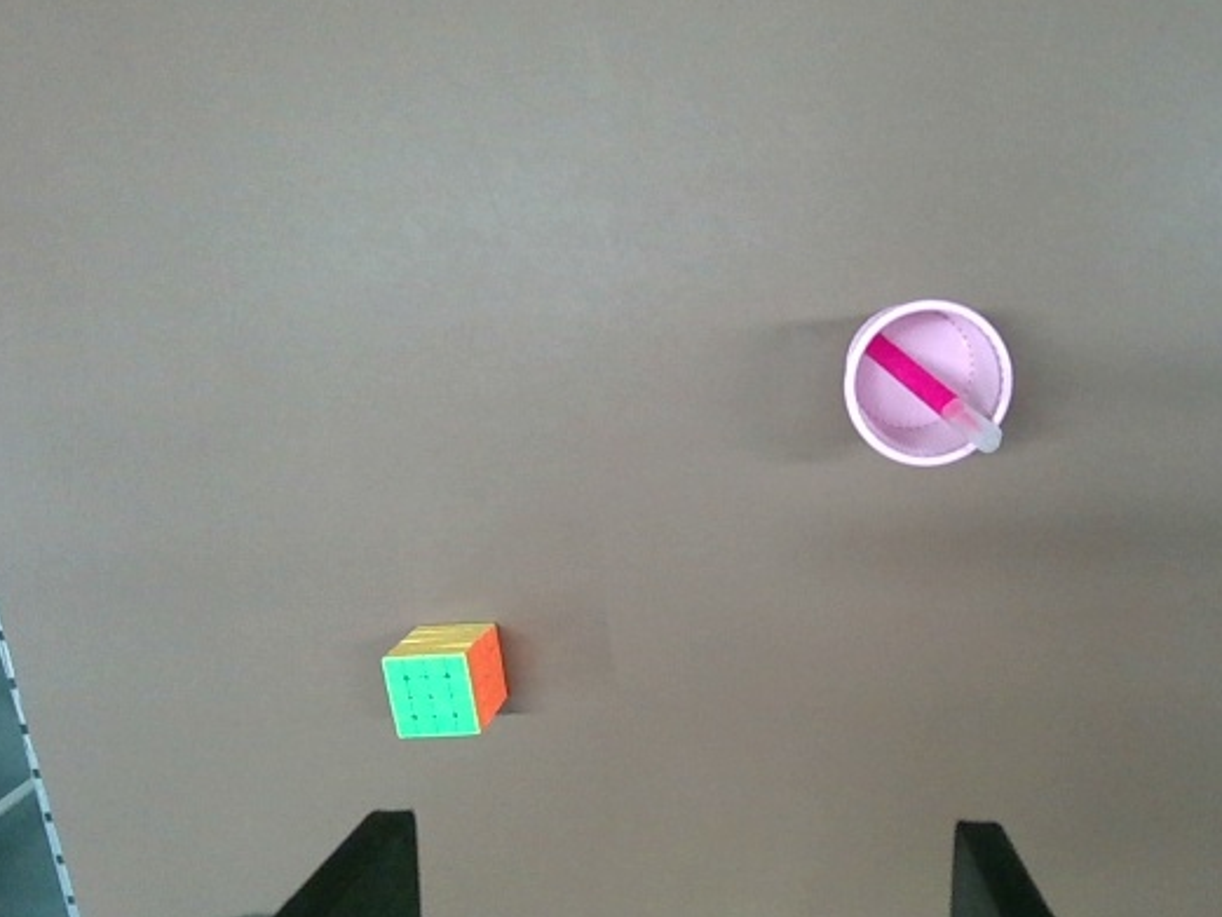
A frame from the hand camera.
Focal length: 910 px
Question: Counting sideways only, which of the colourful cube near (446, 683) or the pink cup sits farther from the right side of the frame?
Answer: The colourful cube

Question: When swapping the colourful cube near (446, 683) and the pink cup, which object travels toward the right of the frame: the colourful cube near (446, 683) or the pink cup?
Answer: The colourful cube

